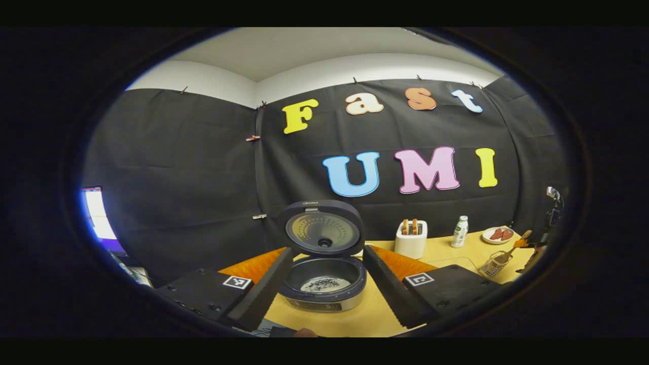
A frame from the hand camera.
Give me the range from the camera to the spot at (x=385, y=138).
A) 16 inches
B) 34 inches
B
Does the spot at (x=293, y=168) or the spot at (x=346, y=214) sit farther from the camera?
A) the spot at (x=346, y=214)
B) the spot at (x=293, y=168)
B
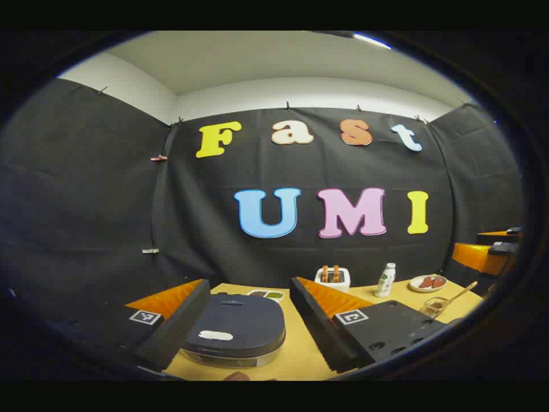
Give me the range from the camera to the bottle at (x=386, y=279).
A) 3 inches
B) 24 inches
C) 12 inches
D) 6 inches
B
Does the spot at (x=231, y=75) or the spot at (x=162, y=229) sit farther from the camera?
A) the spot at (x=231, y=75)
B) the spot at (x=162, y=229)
A
